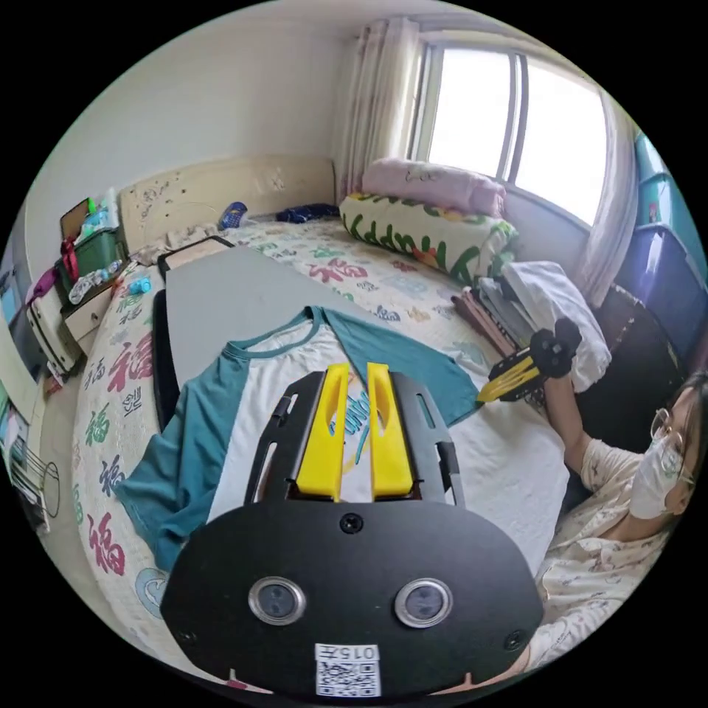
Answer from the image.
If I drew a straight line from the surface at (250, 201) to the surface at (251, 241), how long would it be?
1.47 metres or so.

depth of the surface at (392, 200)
1.63 metres, roughly.

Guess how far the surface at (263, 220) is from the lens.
I'd estimate 2.57 metres.

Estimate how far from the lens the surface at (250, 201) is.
Its depth is about 2.38 metres.

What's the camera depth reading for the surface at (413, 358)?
I'd say 0.76 metres.

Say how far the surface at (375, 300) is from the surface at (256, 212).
Roughly 3.00 metres in a straight line.

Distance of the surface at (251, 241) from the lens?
Close to 1.77 metres.

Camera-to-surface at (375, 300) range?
Approximately 1.06 metres.

